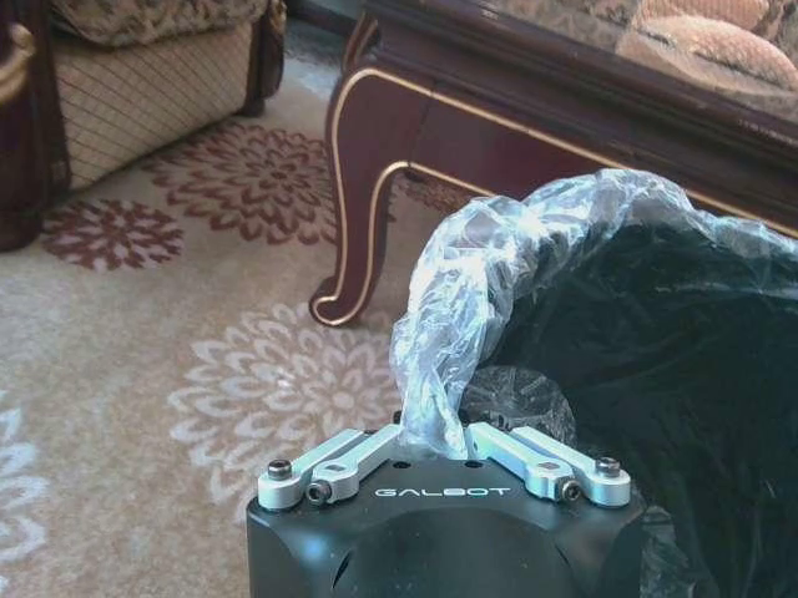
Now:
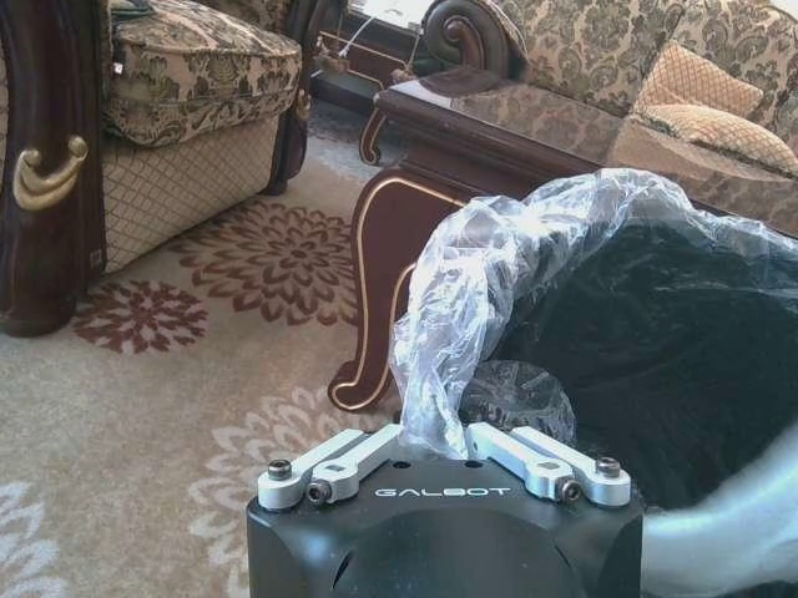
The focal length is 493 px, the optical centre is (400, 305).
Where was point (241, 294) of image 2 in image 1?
[218, 214]
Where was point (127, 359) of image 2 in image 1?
[100, 275]
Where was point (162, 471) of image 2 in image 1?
[141, 381]
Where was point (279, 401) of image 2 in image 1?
[260, 317]
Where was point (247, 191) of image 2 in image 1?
[222, 109]
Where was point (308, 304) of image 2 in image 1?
[289, 224]
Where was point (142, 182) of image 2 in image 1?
[104, 89]
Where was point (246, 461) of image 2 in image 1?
[226, 372]
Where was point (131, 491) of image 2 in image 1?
[109, 399]
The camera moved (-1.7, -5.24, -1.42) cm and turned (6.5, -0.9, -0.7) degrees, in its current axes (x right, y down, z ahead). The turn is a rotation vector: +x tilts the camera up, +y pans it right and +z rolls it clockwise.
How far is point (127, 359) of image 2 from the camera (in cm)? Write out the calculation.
Same point in image 1: (100, 275)
Lens distortion: small
Without the rotation = (100, 275) rotated by (-6.5, 0.9, 0.7) degrees = (111, 327)
Shift in y = 327 - 359 = -32 px
Pixels from centre = 327 - 305 = 22 px
Depth = (focal length * move down - pixels from centre * move ahead) / shift = (493 * (-5.24) - 22 * (-1.42)) / (-32) = (-2583.32 - (-31.24)) / (-32) = -2552.08 / (-32) = 79.8 cm
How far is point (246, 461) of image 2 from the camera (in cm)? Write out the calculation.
Same point in image 1: (226, 372)
Lens distortion: small
Without the rotation = (226, 372) rotated by (-6.5, 0.9, 0.7) degrees = (230, 427)
Shift in y = 427 - 461 = -34 px
Pixels from centre = 427 - 305 = 122 px
Depth = (focal length * move down - pixels from centre * move ahead) / shift = (493 * (-5.24) - 122 * (-1.42)) / (-34) = (-2583.32 - (-173.24)) / (-34) = -2410.08 / (-34) = 70.9 cm
